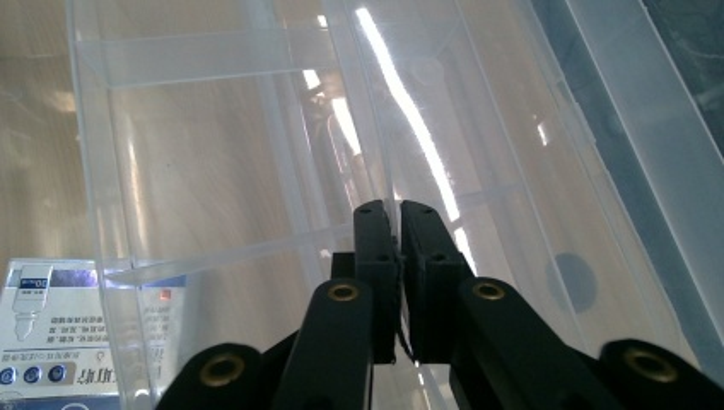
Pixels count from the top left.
Along the camera's viewing axis, pixel <163, 183> is 25 cm out.
From the look of it, pixel <217, 159> is 27 cm from the camera.
The camera sees pixel <110, 270> at a depth of 23 cm.
For pixel <101, 190> versus pixel <364, 250>, the deeper object is pixel <101, 190>.
The estimated depth of pixel <325, 313> from the camera is 7 cm.
Straight-line distance, pixel <163, 183> to pixel <364, 250>: 22 cm.
The distance from the camera to pixel <41, 339> is 18 cm.
In the real scene, pixel <41, 339> and pixel <325, 313> are separated by 20 cm, point to point.
